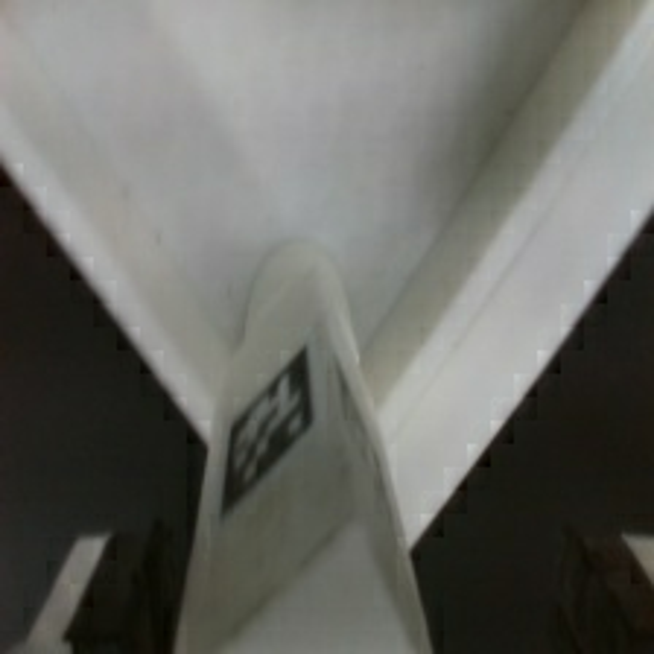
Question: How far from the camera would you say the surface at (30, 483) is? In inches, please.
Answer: 6.1 inches

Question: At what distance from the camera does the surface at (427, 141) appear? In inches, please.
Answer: 5.6 inches

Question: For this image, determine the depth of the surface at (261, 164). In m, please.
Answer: 0.140 metres

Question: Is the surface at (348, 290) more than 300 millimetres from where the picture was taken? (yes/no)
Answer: No

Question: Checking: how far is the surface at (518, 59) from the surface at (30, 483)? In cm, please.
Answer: 17.5 centimetres

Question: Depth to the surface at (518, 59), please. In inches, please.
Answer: 5.5 inches

